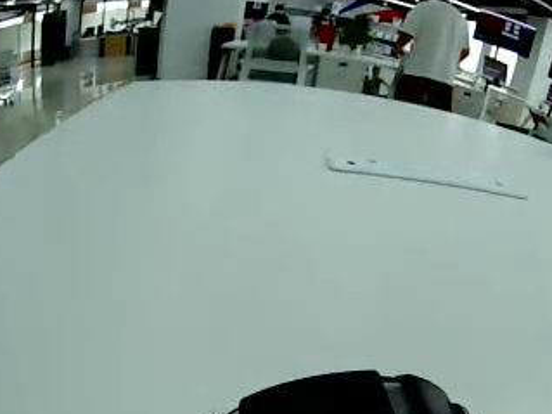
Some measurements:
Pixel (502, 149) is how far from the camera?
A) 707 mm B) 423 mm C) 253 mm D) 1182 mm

A

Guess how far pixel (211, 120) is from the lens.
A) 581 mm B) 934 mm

A

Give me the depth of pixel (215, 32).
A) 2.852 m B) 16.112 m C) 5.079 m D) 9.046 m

C

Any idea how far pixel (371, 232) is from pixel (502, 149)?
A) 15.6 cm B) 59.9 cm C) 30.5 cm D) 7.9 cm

B

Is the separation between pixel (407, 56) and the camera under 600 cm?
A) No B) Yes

B

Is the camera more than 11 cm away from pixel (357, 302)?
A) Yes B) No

A

